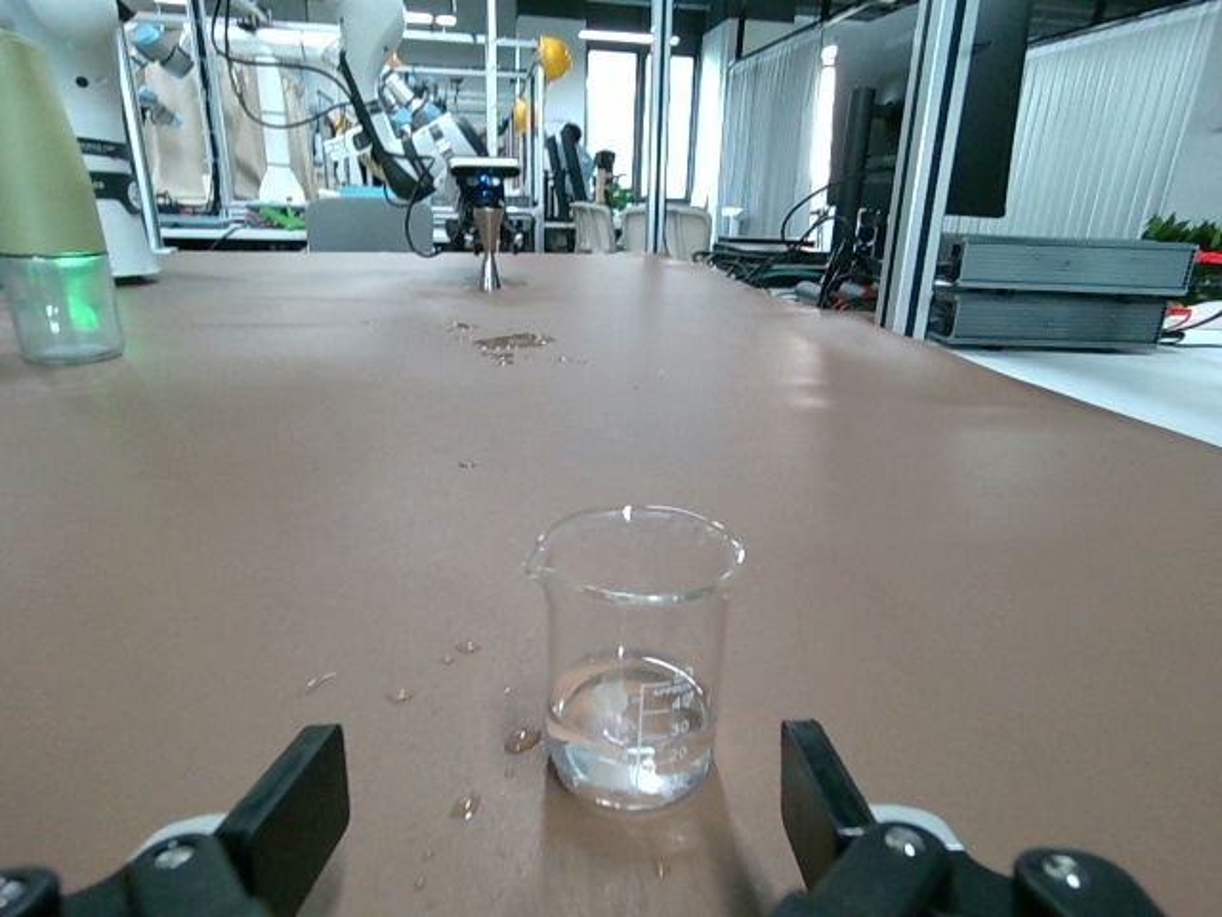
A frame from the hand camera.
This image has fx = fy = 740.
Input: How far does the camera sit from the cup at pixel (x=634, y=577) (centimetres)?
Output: The depth is 19.5 centimetres.
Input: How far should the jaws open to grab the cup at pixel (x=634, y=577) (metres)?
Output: 0.043 metres, roughly.
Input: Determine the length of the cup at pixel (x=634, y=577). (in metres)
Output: I make the cup at pixel (x=634, y=577) about 0.074 metres.
